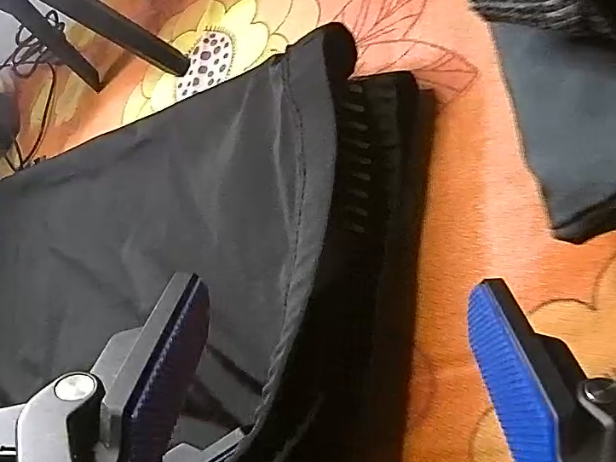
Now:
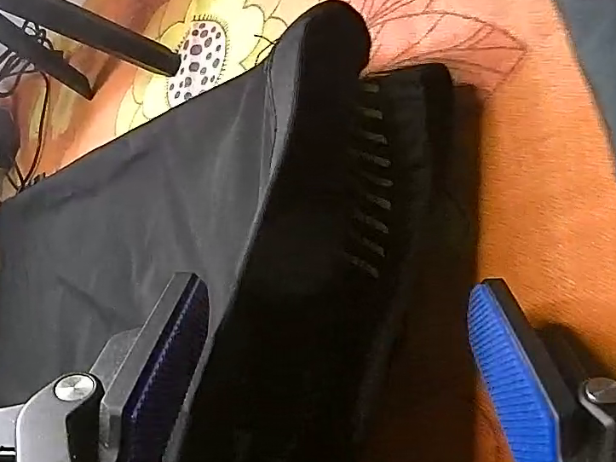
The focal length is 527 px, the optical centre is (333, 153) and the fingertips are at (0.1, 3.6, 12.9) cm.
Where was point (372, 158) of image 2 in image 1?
[356, 143]
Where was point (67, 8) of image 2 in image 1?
[95, 4]
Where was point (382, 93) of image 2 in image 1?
[364, 93]
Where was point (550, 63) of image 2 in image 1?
[495, 85]
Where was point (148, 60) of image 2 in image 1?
[162, 59]
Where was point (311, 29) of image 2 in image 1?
[324, 48]
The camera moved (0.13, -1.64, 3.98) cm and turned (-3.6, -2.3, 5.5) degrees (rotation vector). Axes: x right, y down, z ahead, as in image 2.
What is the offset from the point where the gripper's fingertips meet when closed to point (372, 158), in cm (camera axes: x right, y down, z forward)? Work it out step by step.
Same point in image 1: (356, 143)
Lens distortion: small
Corrected for the turn = (356, 143) rotated by (3.6, 2.3, -5.5) degrees = (375, 107)
Shift in y = 107 − 158 = -51 px
Pixels from centre = 107 − 153 = -46 px
Depth = (focal length × move down − pixels from centre × move ahead) ÷ shift = (527 × (-1.64) − (-46) × 3.98) ÷ (-51) = (-864.28 − (-183.08)) ÷ (-51) = -681.2 ÷ (-51) = 13.4 cm
Right of the camera = (x − centre x) × depth ÷ focal length = (372 − 333) × 13.4 ÷ 527 = 1.0 cm
Down from the camera = (y − centre y) × depth ÷ focal length = (158 − 153) × 13.4 ÷ 527 = 0.1 cm
Offset = (right, down, depth) − fingertips = (1.0, 0.1, 13.4) − (0.1, 3.6, 12.9) = (0.9, -3.5, 0.5) cm
If I closed now, would that point be between the fingertips? no
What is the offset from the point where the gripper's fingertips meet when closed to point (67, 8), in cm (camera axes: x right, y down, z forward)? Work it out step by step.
Same point in image 1: (95, 4)
Lens distortion: too large to triangulate
Depth by eye ≈ 25.0 cm
Right of the camera ≈ -14.3 cm
Down from the camera ≈ -7.9 cm
Offset = (right, down, depth) − fingertips = (-14.3, -7.9, 25.0) − (0.1, 3.6, 12.9) = (-14.4, -11.5, 12.1) cm
If I closed now, would that point be between the fingertips? no
